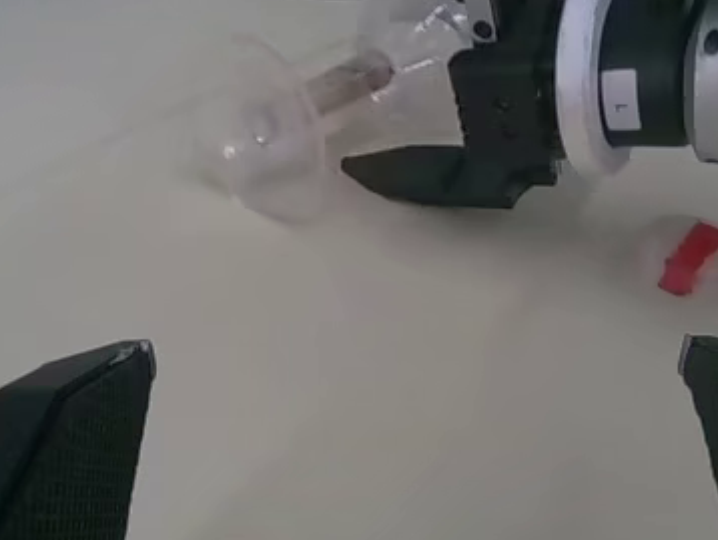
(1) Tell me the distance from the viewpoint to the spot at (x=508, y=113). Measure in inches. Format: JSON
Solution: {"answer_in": 10.1}
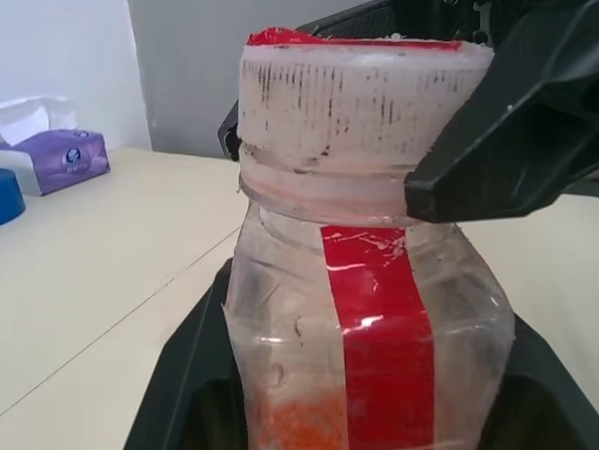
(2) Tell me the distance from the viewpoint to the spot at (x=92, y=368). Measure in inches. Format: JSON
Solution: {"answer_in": 10.1}
